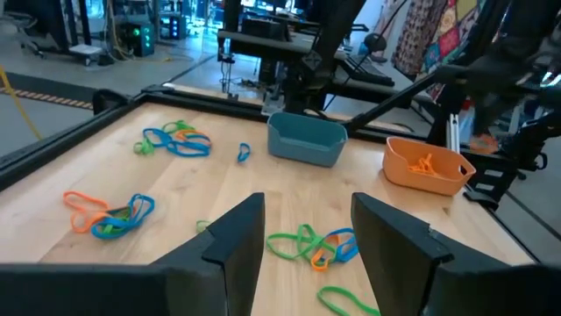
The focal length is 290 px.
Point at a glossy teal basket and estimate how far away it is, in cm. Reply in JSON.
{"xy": [293, 132], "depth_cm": 61.1}
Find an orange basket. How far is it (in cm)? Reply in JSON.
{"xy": [429, 181], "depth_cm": 51.5}
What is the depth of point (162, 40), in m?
5.385
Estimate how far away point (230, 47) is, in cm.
103.1
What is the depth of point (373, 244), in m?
0.087
